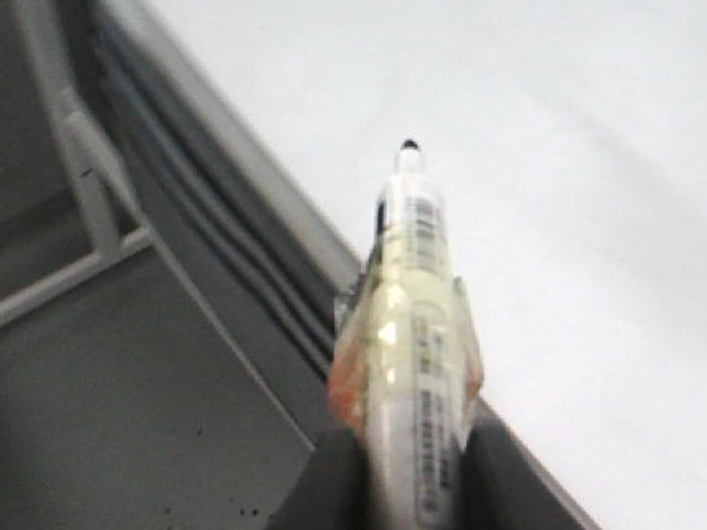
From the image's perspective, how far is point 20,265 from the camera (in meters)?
1.250

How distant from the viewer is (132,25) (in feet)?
1.466

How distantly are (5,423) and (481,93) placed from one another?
1.066 meters

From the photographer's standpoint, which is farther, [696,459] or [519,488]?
[696,459]

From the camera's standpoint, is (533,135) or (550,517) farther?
(533,135)

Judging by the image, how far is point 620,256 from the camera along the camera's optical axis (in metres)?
0.293

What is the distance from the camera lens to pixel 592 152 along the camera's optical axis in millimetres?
296

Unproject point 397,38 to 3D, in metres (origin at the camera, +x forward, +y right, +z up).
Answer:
(0.346, 0.019, 0.098)

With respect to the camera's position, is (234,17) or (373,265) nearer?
(373,265)

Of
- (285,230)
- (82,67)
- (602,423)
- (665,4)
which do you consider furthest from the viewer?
(82,67)

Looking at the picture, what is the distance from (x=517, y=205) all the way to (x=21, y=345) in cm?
109.7

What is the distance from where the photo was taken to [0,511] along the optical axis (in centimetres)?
112.6

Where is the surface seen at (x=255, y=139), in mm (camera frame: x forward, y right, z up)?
(405, -49, 63)

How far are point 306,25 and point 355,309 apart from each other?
267 mm

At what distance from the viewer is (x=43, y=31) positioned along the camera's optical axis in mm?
829

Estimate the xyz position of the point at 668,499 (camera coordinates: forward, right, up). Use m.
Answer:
(0.294, 0.119, -0.089)

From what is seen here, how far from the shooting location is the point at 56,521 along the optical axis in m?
1.121

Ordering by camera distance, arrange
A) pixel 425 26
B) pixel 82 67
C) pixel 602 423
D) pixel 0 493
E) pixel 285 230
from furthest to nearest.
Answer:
pixel 0 493, pixel 82 67, pixel 285 230, pixel 425 26, pixel 602 423

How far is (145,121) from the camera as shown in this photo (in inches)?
24.61

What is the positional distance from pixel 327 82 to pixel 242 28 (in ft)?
0.197

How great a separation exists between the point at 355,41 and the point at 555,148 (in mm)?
110

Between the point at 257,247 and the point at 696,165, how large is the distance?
353mm

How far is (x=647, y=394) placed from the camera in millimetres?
294
